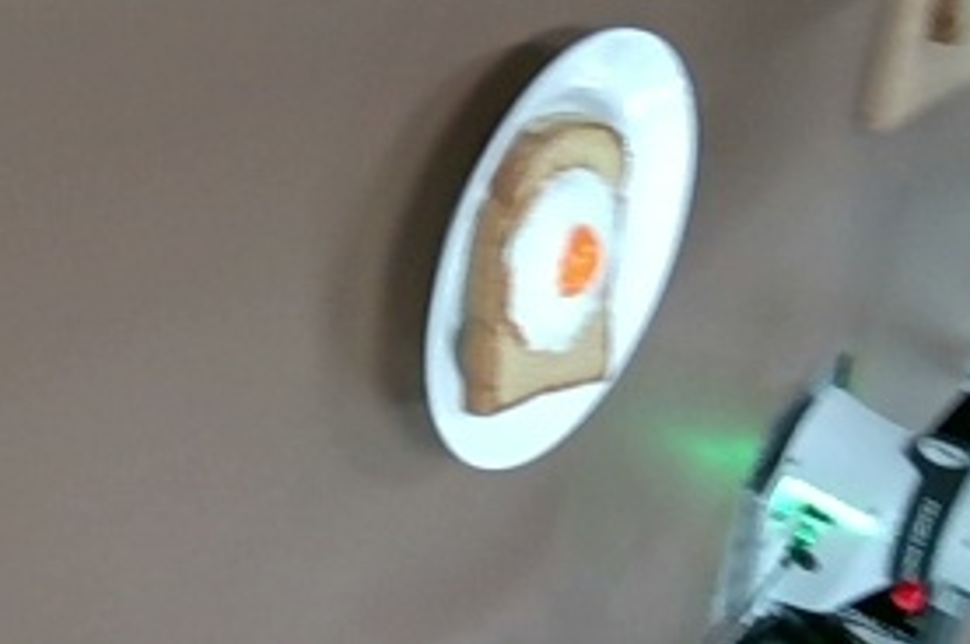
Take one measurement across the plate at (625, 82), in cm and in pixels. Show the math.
Physical size ~ 22.0 cm
Opposite edges: (473, 465), (646, 33)
Size in the image = sqrt((646 - 473)**2 + (465 - 33)**2) = 465 px
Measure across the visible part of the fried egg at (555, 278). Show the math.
Physical size ~ 8.8 cm
Opposite edges: (546, 352), (570, 172)
Size in the image = sqrt((570 - 546)**2 + (352 - 172)**2) = 182 px
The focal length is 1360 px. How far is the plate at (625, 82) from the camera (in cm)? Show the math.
Depth = focal length * physical size / size in the image = 1360 * 22.0 / 465 = 64.3 cm
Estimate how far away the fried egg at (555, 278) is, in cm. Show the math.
Depth = focal length * physical size / size in the image = 1360 * 8.8 / 182 = 65.8 cm
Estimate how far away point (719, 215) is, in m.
0.872
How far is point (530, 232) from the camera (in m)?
0.620
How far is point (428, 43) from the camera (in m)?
0.559
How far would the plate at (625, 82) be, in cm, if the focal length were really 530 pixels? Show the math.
Depth = focal length * physical size / size in the image = 530 * 22.0 / 465 = 25.1 cm
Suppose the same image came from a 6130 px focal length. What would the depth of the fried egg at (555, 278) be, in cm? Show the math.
Depth = focal length * physical size / size in the image = 6130 * 8.8 / 182 = 296.4 cm
